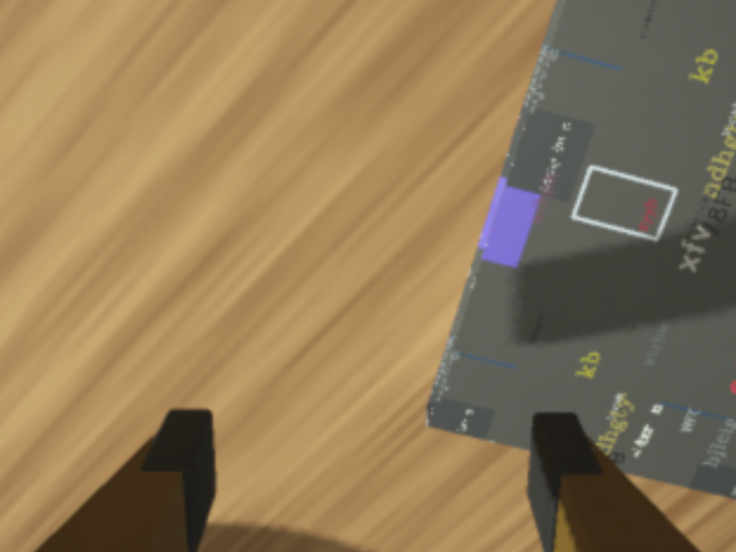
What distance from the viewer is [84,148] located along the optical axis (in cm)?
21.2

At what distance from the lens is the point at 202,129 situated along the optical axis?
0.688 ft

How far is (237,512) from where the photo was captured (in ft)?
0.81

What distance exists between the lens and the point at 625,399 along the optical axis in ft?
0.73

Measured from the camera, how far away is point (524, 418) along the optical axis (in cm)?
22.4

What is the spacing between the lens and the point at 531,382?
22.0 cm
